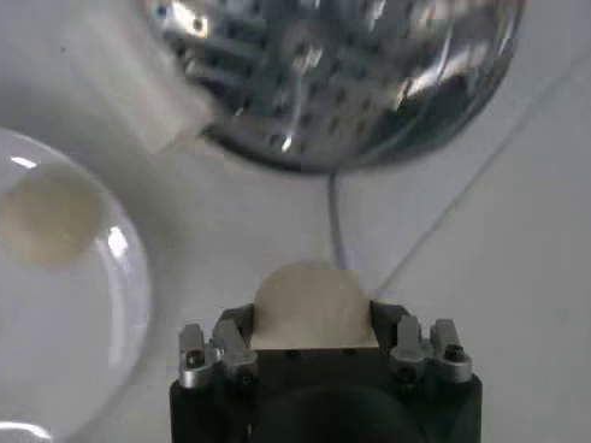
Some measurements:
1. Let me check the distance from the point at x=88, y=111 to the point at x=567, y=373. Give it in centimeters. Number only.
80.5
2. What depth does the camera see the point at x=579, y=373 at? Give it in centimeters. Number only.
66.4
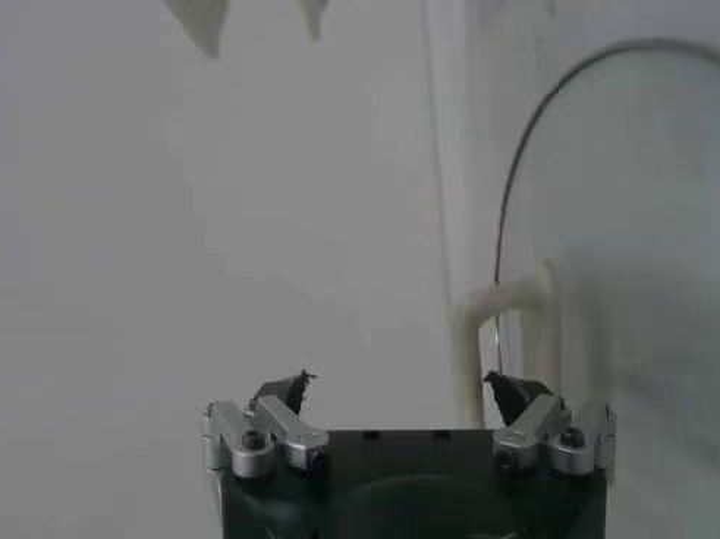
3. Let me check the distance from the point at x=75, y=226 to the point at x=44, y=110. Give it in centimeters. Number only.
11.7
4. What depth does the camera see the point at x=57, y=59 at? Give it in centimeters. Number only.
48.1
